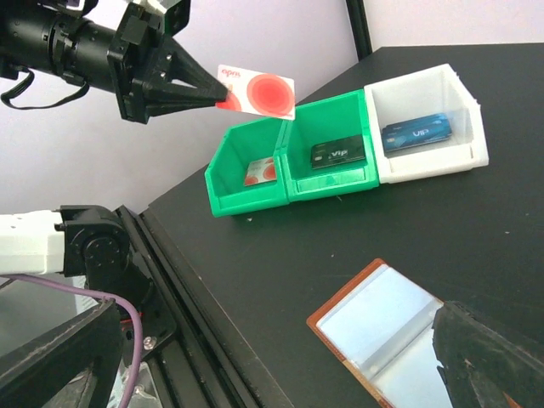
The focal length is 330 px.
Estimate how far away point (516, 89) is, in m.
0.502
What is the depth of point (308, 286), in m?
0.372
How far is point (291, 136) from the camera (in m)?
0.486
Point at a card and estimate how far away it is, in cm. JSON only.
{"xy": [261, 93], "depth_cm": 35.2}
